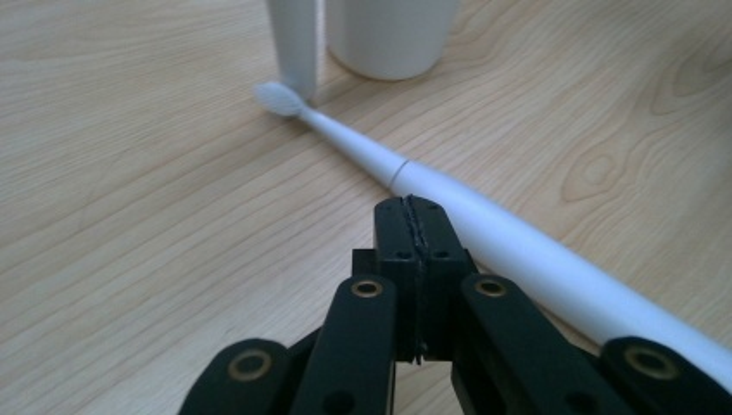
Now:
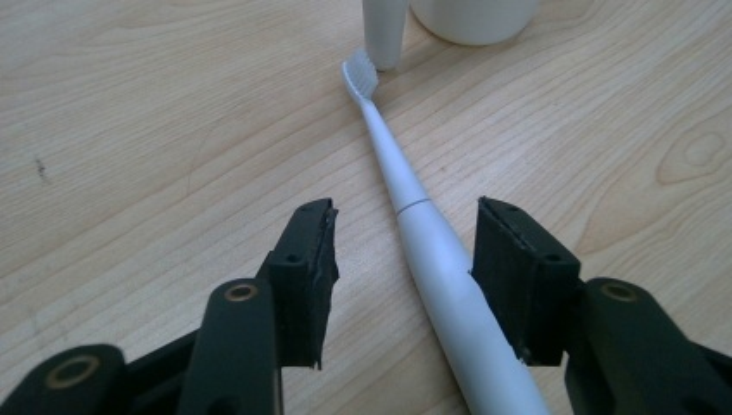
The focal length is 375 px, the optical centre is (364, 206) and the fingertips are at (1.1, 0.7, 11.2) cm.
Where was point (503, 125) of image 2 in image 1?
[419, 151]
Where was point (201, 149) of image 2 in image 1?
[100, 182]
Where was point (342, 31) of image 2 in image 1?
[260, 67]
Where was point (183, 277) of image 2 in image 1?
[65, 324]
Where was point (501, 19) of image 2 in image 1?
[410, 55]
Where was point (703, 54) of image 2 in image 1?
[589, 90]
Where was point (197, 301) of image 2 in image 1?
[80, 351]
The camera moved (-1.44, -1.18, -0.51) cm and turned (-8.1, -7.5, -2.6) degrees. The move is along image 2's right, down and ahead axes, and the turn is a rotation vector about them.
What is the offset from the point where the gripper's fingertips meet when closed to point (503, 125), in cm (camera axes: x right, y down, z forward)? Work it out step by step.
Match in image 1: (419, 151)
Lens distortion: small
With the camera's turn undone = (419, 151) rotated by (8.1, 7.5, 2.6) degrees = (477, 97)
Parallax in y = 97 - 125 = -28 px
Pixels from centre = 97 - 206 = -109 px
Depth = (focal length × move down - pixels from centre × move ahead) / parallax = (375 × (-1.18) - (-109) × (-0.51)) / (-28) = (-442.5 - 55.59) / (-28) = -498.09 / (-28) = 17.8 cm
Right of the camera = (x - centre x) × depth / focal length = (503 - 364) × 17.8 / 375 = 6.6 cm
Down from the camera = (y - centre y) × depth / focal length = (125 - 206) × 17.8 / 375 = -3.8 cm
From the fingertips = (right, down, depth) - fingertips = (6.6, -3.8, 17.8) - (1.1, 0.7, 11.2) = (5.5, -4.5, 6.6) cm
Between the fingers? no
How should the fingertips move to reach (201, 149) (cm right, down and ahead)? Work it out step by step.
Match in image 1: (100, 182)
Lens distortion: small
With the camera's turn undone = (100, 182) rotated by (8.1, 7.5, 2.6) degrees = (166, 122)
Parallax in x = 166 - 201 = -35 px
Pixels from centre = 166 - 364 = -198 px
Depth = (focal length × move right - pixels from centre × move ahead) / parallax = (375 × (-1.44) - (-198) × (-0.51)) / (-35) = (-540 - 100.98) / (-35) = -640.98 / (-35) = 18.3 cm
Right of the camera = (x - centre x) × depth / focal length = (201 - 364) × 18.3 / 375 = -8.0 cm
Down from the camera = (y - centre y) × depth / focal length = (149 - 206) × 18.3 / 375 = -2.8 cm
From the fingertips = (right, down, depth) - fingertips = (-8.0, -2.8, 18.3) - (1.1, 0.7, 11.2) = (-9.1, -3.5, 7.1) cm
Between the fingers? no
